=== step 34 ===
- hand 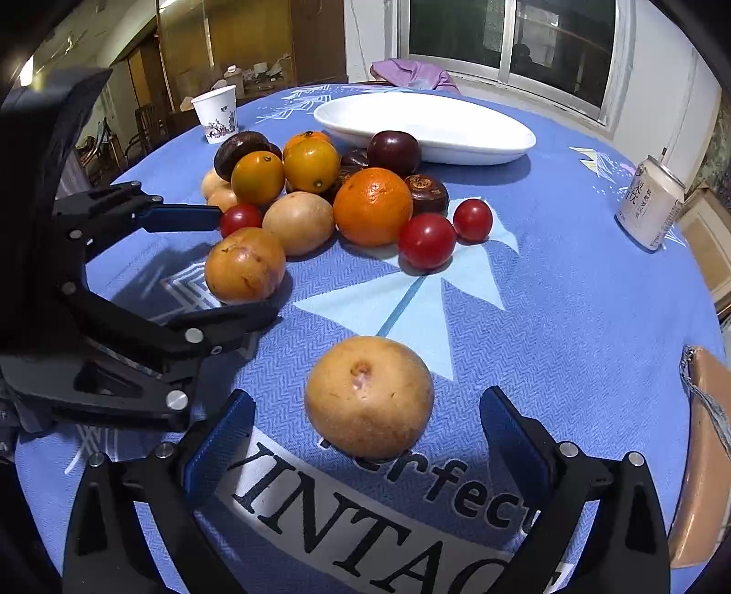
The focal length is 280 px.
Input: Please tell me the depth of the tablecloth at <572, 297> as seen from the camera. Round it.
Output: 14 centimetres
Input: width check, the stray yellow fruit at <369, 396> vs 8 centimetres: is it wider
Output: Nope
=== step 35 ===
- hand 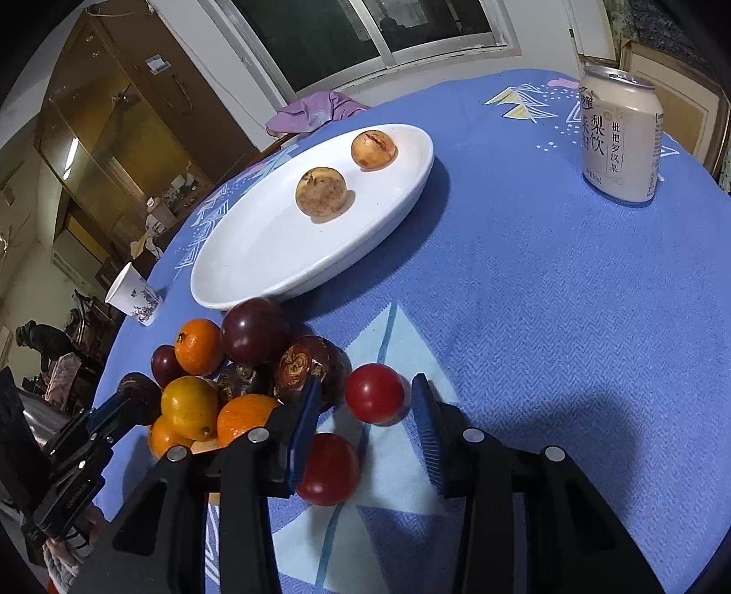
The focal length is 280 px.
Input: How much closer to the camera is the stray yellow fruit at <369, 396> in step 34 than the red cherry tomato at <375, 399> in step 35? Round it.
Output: 3 centimetres
